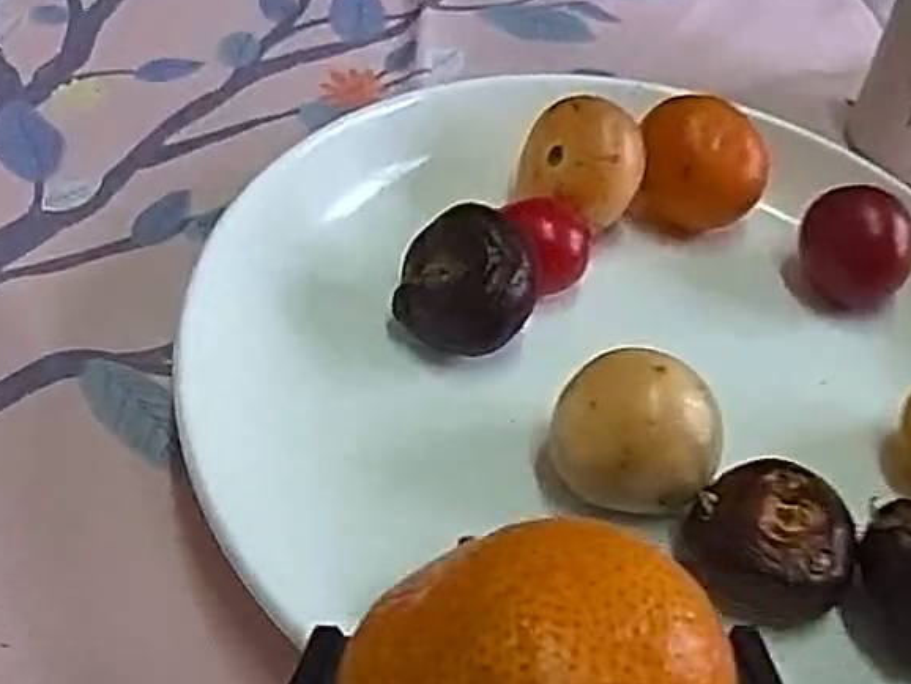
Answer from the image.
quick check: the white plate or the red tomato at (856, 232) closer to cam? white plate
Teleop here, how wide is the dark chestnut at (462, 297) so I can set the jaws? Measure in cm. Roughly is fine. 4
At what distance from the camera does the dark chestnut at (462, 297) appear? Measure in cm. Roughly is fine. 25
